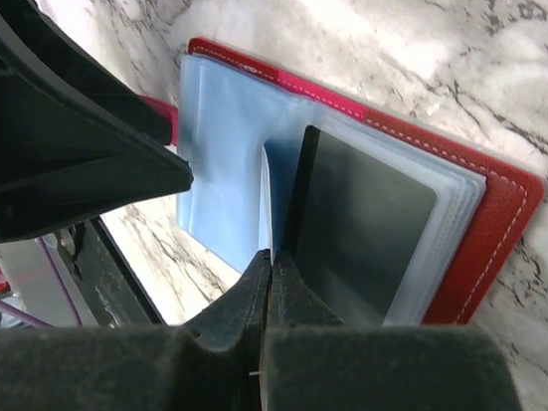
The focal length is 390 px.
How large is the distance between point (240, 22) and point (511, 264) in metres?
0.14

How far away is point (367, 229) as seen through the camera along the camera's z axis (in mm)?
132

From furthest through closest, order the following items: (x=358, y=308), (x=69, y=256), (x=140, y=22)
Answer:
(x=69, y=256)
(x=140, y=22)
(x=358, y=308)

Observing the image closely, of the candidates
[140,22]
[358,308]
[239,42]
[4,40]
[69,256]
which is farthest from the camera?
[69,256]

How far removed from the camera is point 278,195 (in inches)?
6.29

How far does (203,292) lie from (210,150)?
10.7 centimetres

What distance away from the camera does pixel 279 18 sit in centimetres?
14.9

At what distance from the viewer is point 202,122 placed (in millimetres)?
185

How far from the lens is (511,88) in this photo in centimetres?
10.1

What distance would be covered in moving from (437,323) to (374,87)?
8.2 centimetres

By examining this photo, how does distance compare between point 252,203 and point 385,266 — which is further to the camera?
point 252,203

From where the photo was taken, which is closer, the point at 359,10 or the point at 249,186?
the point at 359,10

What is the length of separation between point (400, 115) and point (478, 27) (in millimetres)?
33

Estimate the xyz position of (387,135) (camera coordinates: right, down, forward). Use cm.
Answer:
(3.7, -2.3, 12.5)

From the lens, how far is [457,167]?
111 mm

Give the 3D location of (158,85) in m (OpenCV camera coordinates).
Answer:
(-0.064, -0.067, 0.221)

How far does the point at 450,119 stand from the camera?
11.4cm

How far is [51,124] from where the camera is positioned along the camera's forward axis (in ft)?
0.47

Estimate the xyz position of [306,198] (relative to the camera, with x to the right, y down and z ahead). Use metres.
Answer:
(0.013, -0.003, 0.149)

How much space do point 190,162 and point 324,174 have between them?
0.280ft

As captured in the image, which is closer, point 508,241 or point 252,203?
point 508,241

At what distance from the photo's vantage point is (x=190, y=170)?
18.3cm

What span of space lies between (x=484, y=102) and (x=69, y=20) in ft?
0.94
